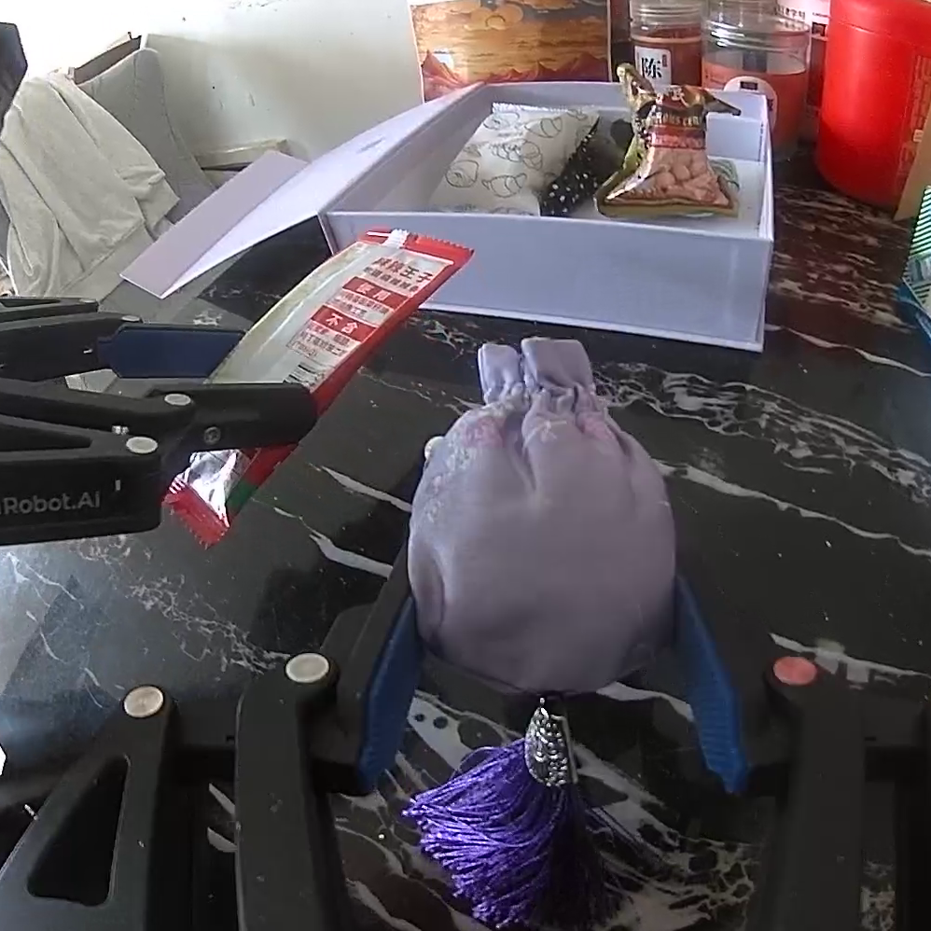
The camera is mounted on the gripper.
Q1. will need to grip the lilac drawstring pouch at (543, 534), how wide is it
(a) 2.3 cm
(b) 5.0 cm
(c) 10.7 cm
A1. (b) 5.0 cm

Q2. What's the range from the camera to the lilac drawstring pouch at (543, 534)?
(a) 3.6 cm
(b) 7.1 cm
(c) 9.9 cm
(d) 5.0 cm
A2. (c) 9.9 cm

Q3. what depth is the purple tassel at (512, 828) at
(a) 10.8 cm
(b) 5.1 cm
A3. (a) 10.8 cm

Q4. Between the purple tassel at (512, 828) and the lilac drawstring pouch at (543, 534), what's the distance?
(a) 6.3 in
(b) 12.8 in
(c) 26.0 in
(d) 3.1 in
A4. (d) 3.1 in

